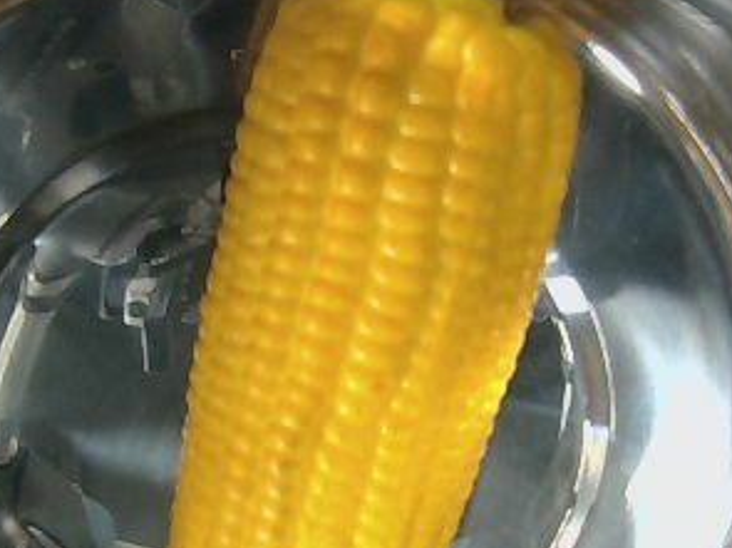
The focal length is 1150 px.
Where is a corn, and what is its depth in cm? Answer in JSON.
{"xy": [405, 132], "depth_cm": 15.1}
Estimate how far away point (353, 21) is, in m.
0.150
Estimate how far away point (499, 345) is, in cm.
17.0
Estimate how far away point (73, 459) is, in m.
0.234
